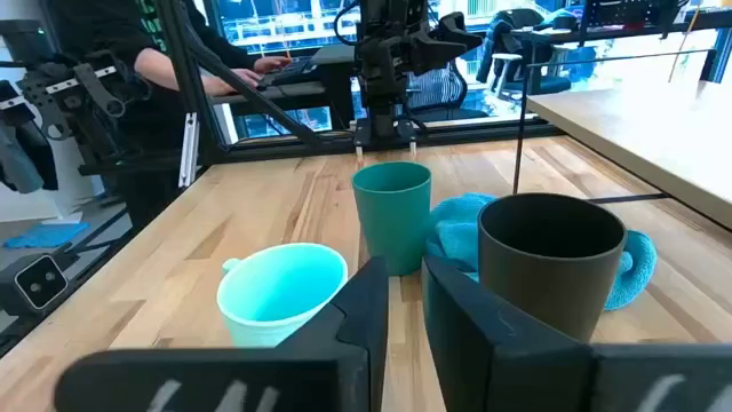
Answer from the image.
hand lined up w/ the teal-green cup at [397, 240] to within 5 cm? no
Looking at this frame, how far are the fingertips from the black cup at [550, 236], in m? 0.170 m
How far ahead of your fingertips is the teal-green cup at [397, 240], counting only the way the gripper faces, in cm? 22.7 cm
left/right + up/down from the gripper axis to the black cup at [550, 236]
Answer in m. right 0.107 m, down 0.047 m
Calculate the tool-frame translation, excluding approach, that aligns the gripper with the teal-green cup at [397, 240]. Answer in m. right 0.014 m, down 0.101 m
